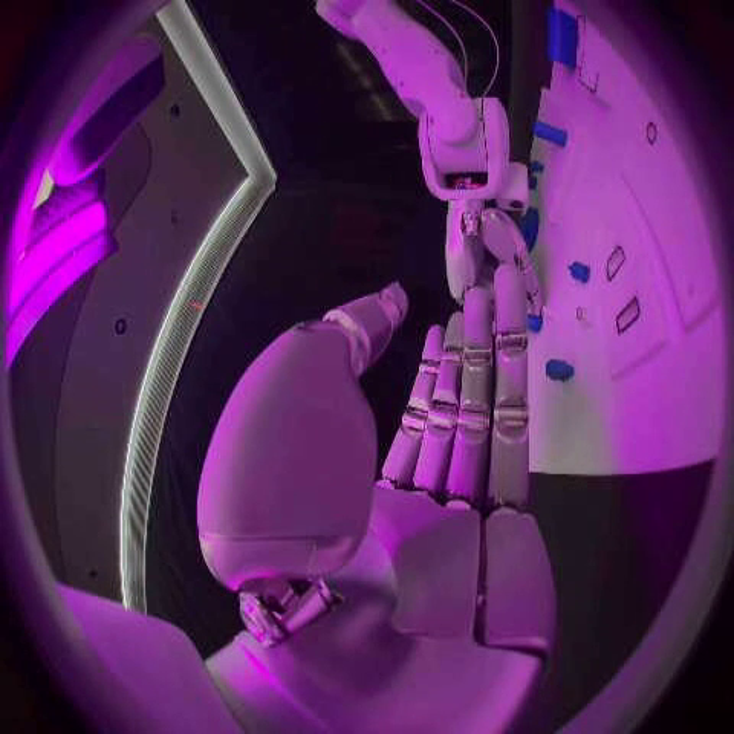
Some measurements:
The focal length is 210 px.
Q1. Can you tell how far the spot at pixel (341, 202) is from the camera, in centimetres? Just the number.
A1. 93.0

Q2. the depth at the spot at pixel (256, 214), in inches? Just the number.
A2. 41.2

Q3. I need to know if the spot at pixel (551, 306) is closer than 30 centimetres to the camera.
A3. Yep

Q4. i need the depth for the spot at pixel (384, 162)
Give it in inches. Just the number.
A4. 37.6

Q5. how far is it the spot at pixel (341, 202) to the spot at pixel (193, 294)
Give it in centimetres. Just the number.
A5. 87.8

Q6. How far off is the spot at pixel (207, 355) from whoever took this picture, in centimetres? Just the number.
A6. 81.8

